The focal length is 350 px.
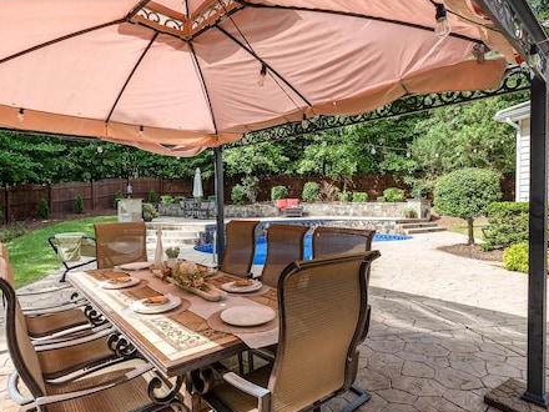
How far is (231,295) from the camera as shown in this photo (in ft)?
8.51

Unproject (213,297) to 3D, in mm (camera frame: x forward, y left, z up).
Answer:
(2485, 434, -661)

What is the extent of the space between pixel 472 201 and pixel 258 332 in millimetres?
8340

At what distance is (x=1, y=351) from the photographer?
3396 mm

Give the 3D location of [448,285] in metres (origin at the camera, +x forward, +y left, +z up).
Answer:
(5.83, -2.92, -1.34)

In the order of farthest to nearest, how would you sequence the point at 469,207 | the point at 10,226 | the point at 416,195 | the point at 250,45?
the point at 416,195 → the point at 10,226 → the point at 469,207 → the point at 250,45

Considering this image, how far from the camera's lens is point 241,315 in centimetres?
207

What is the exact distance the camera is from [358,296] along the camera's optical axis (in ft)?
5.79

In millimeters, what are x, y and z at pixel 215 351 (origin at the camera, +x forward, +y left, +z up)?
(1664, 286, -704)

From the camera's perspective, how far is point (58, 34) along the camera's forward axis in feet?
8.76

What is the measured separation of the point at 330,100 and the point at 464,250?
6.81 meters

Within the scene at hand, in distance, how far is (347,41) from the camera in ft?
9.42

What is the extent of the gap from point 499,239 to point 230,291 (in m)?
7.78

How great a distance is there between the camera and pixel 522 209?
7574mm

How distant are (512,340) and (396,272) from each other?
3.14 m

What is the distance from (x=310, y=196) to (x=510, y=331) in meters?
14.3

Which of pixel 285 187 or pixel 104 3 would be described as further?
pixel 285 187

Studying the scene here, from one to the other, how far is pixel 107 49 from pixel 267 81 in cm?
152

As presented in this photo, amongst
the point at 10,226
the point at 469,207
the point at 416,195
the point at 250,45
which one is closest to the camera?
the point at 250,45

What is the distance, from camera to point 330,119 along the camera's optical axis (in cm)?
453

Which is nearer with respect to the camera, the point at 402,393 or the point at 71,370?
the point at 71,370

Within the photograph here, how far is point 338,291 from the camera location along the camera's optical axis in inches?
64.5
